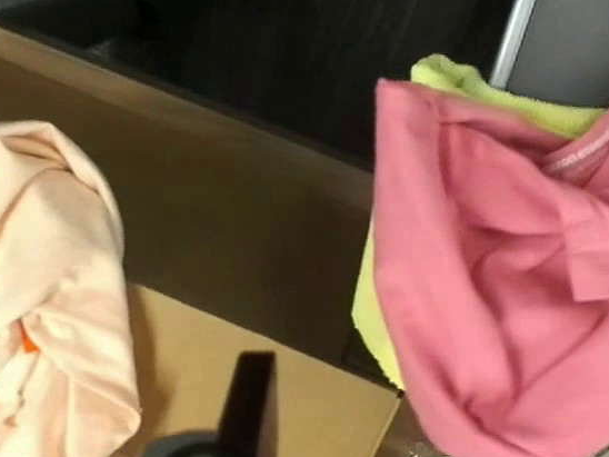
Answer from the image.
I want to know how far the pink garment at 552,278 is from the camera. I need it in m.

approx. 0.331 metres

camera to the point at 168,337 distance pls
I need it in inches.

approx. 22.0 inches

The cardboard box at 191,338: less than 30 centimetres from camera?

nope

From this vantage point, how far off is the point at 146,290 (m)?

approx. 0.547 metres

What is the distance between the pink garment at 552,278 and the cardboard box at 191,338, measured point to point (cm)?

approx. 29.1 centimetres

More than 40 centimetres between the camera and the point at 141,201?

yep

